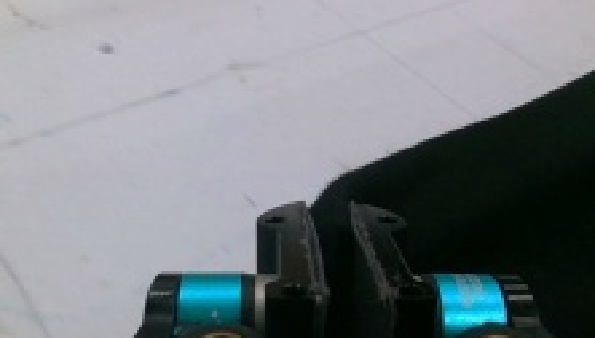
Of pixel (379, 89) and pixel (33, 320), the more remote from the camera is pixel (379, 89).
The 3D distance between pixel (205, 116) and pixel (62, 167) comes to 0.060 m.
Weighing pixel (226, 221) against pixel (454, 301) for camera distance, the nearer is pixel (454, 301).
